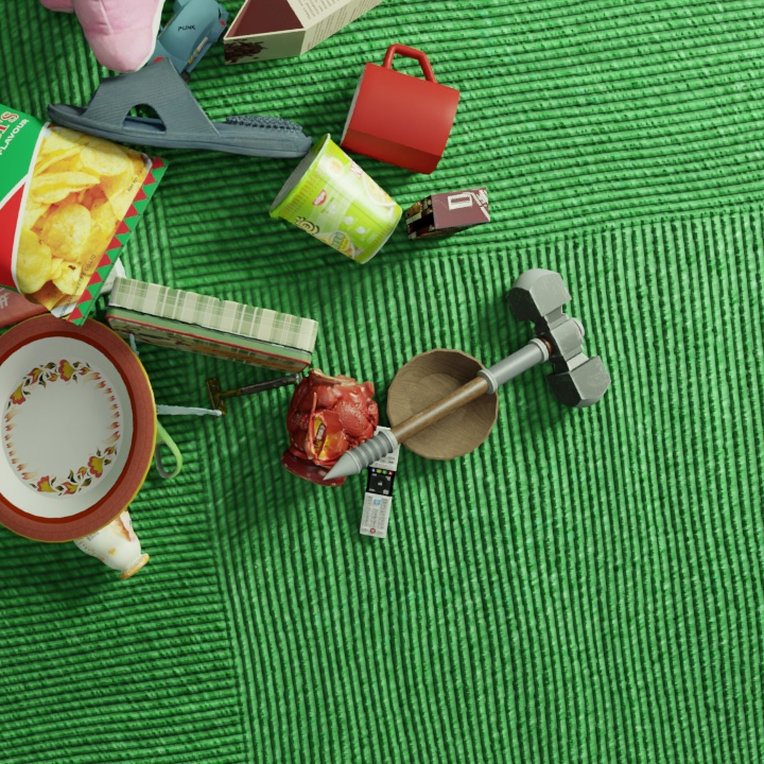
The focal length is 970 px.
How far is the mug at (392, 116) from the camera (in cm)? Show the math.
Edges: (422, 51), (386, 163)
Physical size across the view: about 11.8 cm
Size in the image = sqrt((422 - 386)^2 + (163 - 51)^2) = 118 px
Distance from the camera = focal length * physical size / size in the image = 970 * 11.8 / 118 = 97.0 cm
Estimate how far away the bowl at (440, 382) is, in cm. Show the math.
Edges: (386, 403), (498, 403)
Physical size across the view: about 11.8 cm
Size in the image = 498 - 386 = 112 px
Distance from the camera = focal length * physical size / size in the image = 970 * 11.8 / 112 = 102.2 cm
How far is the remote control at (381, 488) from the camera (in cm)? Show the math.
Edges: (390, 452), (377, 537)
Physical size across the view: about 9.1 cm
Size in the image = sqrt((390 - 377)^2 + (537 - 452)^2) = 86 px
Distance from the camera = focal length * physical size / size in the image = 970 * 9.1 / 86 = 102.6 cm
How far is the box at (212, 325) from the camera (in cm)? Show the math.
Edges: (106, 302), (312, 349)
Physical size across the view: about 21.1 cm
Size in the image = sqrt((312 - 106)^2 + (349 - 302)^2) = 211 px
Distance from the camera = focal length * physical size / size in the image = 970 * 21.1 / 211 = 97.0 cm
